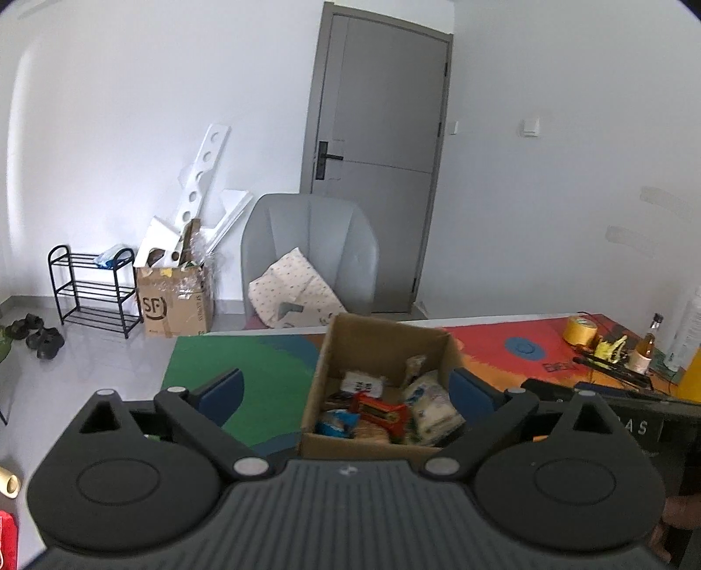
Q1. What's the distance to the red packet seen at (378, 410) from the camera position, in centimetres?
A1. 32.5 cm

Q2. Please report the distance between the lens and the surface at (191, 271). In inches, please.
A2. 60.2 in

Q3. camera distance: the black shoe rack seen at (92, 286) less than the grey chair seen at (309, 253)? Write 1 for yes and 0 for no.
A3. 0

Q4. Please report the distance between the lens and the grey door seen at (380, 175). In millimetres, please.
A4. 1904 mm

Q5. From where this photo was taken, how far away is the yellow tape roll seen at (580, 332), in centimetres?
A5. 58.7 cm

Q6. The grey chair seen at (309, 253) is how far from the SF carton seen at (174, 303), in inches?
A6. 36.2 in

